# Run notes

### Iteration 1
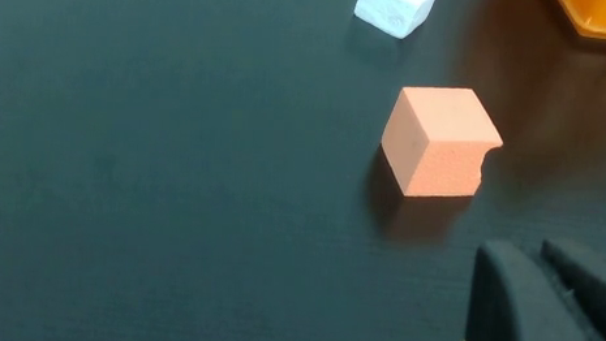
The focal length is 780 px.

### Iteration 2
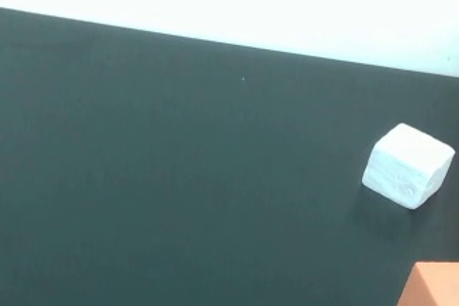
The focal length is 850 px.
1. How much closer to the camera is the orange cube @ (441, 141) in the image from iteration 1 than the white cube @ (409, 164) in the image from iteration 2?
0.112 m
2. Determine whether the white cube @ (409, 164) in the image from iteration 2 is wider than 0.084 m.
no
